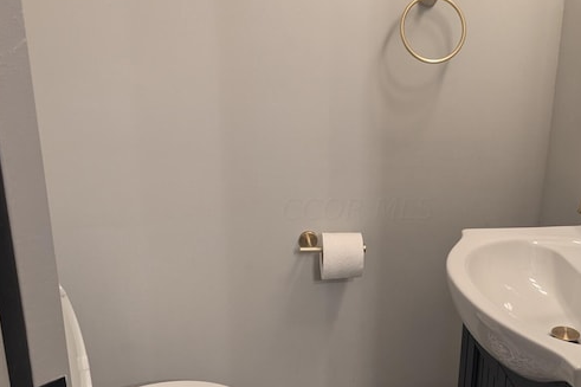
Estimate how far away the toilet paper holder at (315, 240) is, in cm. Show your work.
Opposite edges: (297, 242), (364, 242)
Physical size ≈ 19.0 cm
Apparent size = 364 − 297 = 67 px
Focal length ≈ 730 px
Distance from the camera = focal length × physical size ÷ apparent size = 730 × 19.0 ÷ 67 = 207.0 cm
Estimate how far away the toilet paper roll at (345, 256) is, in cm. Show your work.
Opposite edges: (342, 232), (342, 280)
Physical size ≈ 13.2 cm
Apparent size = 280 − 232 = 48 px
Distance from the camera = focal length × physical size ÷ apparent size = 730 × 13.2 ÷ 48 = 200.8 cm
